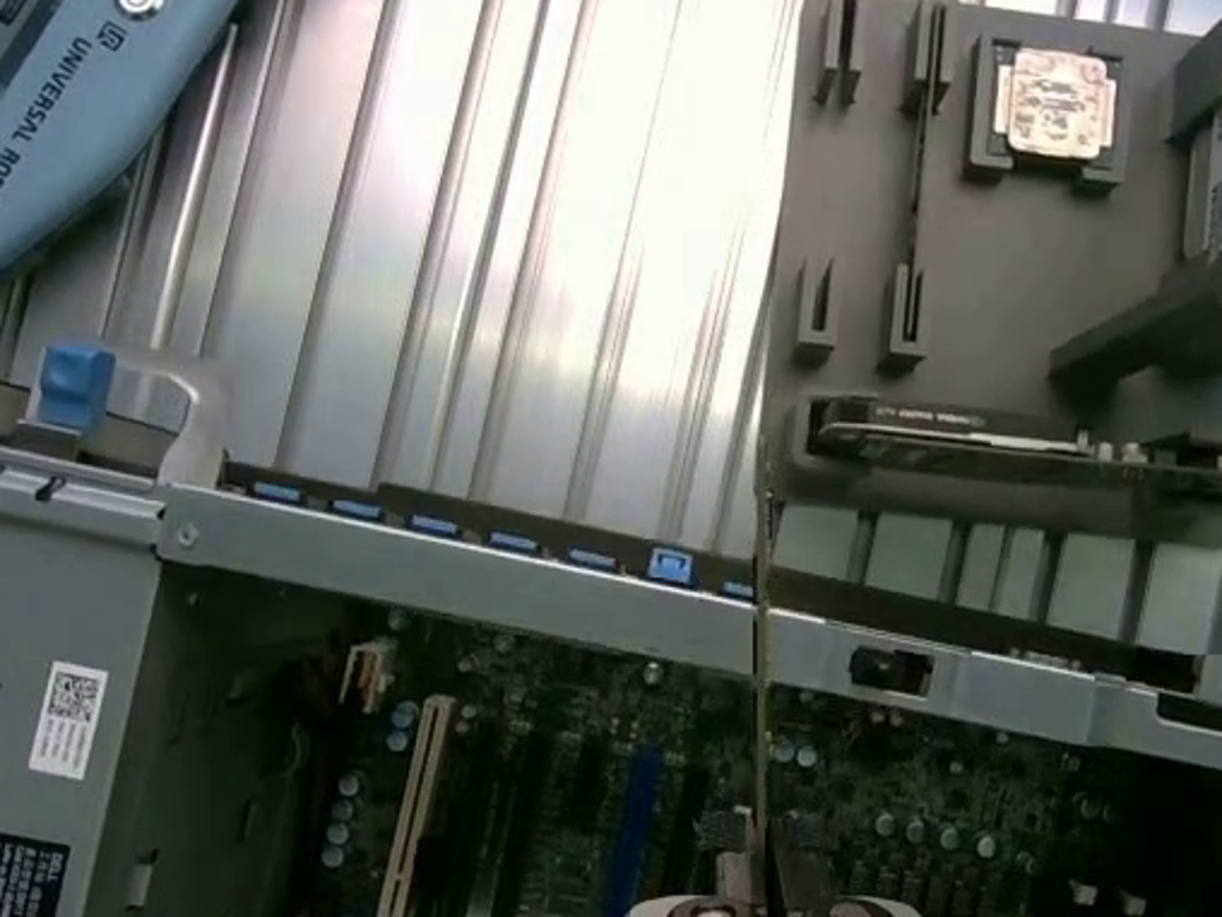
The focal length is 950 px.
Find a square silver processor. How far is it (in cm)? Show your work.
Pixel: (1054, 104)
Edges: (998, 100), (1115, 109)
Apparent span = √((1115 - 998)² + (109 - 100)²) = 117 px
Actual span ≈ 4.9 cm
Distance = focal length · actual span / apparent span = 950 · 4.9 / 117 = 39.8 cm
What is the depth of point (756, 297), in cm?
39.6
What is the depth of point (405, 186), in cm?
39.0
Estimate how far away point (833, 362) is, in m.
0.385
